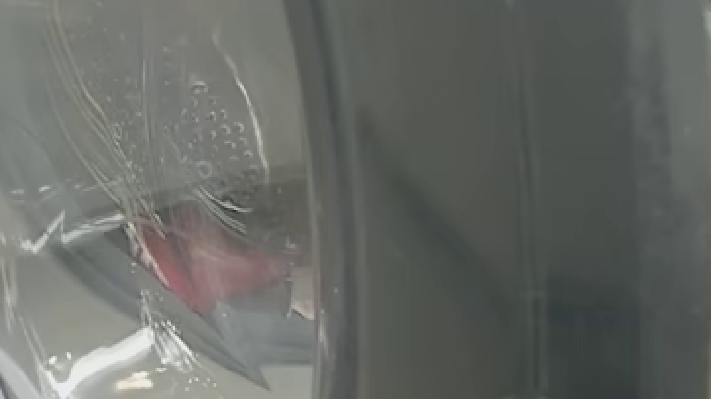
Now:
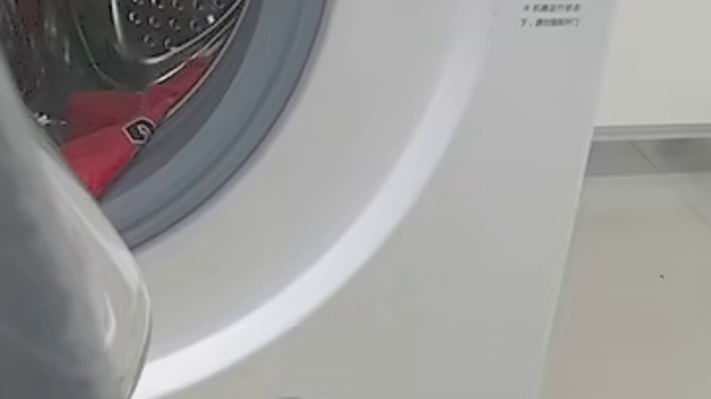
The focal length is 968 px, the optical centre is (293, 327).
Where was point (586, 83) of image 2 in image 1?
out of view
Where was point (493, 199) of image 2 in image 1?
out of view
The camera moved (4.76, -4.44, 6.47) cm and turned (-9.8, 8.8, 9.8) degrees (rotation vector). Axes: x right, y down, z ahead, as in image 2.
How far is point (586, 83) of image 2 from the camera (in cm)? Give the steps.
Same point in image 1: out of view, so can't triangulate
Depth ≈ 42.3 cm
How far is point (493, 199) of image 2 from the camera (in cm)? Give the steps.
Same point in image 1: out of view, so can't triangulate
Depth ≈ 44.8 cm
